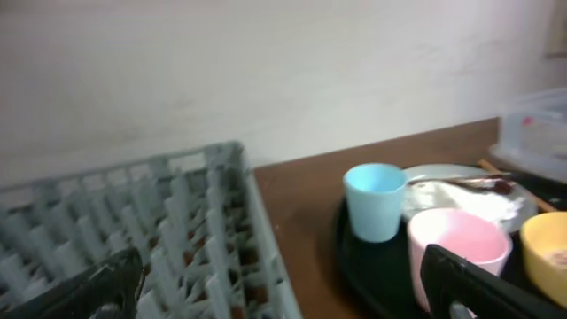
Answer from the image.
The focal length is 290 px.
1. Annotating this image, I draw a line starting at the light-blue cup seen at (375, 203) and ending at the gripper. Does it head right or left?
left
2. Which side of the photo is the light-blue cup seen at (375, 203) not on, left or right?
left
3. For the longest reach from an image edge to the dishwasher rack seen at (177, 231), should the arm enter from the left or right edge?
right
